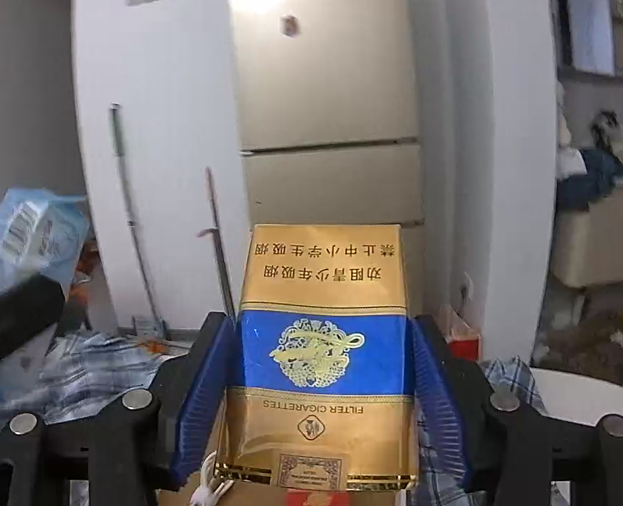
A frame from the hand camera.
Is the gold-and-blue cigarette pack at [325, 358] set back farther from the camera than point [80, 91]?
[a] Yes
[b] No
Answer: b
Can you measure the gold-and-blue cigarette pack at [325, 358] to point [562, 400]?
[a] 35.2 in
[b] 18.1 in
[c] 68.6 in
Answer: b
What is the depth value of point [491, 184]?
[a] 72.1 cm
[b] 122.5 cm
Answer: b
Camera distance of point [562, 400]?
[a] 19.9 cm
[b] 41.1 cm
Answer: b
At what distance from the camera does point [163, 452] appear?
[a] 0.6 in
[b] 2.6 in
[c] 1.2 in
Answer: b
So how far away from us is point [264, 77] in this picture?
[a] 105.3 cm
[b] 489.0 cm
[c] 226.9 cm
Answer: a
